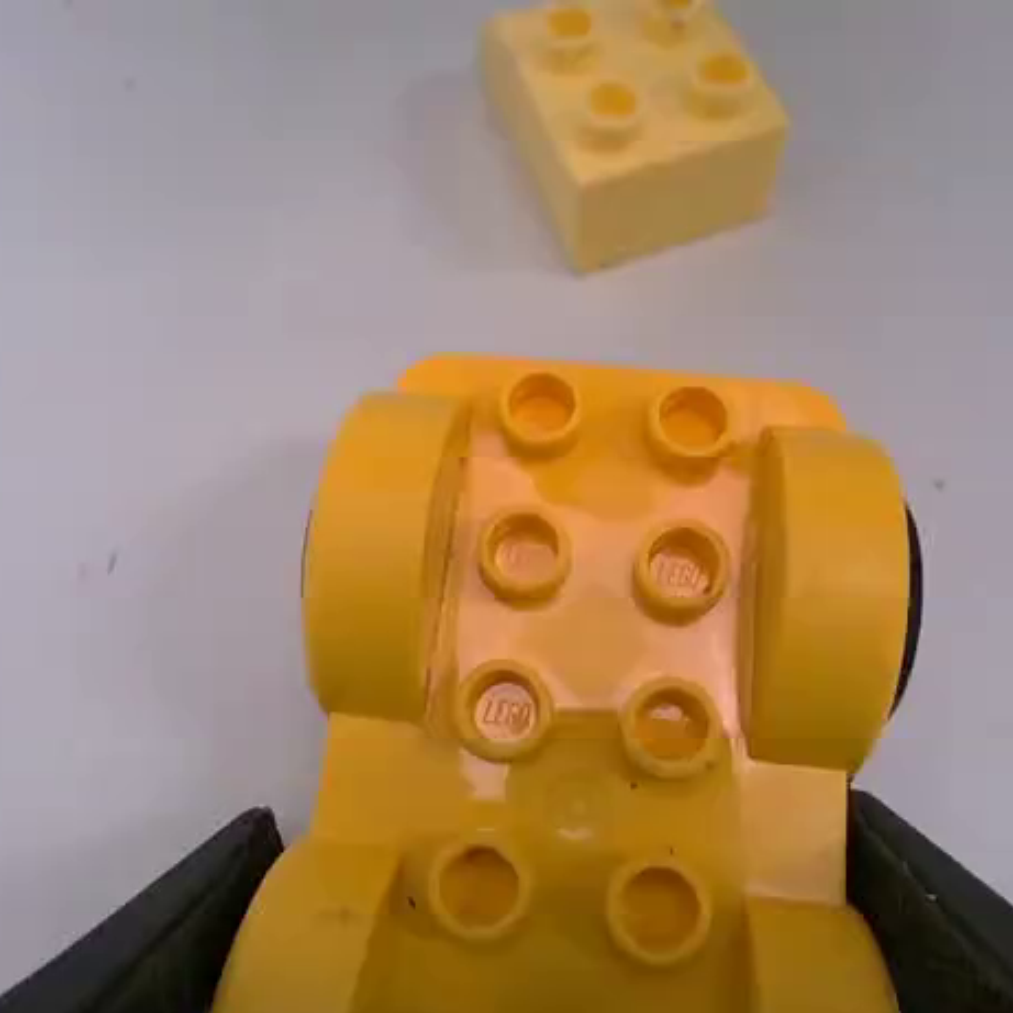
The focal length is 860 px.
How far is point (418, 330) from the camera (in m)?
0.128
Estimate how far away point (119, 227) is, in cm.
13.6
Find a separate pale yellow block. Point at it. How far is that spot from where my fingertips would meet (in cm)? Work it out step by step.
Where the fingertips would meet: at (552, 847), depth: about 9.5 cm
Separate pale yellow block: at (636, 139), depth: about 11.5 cm
Ahead = object depth - fingertip depth = 11.5 - 9.5 = 2.0 cm
Right of the fingertips: about 1.1 cm
Down from the fingertips: about -8.8 cm
Distance = sqrt(ahead^2 + right^2 + down^2) = sqrt(2.0^2 + 1.1^2 + (-8.8)^2) = 9.1 cm
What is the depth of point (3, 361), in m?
0.127
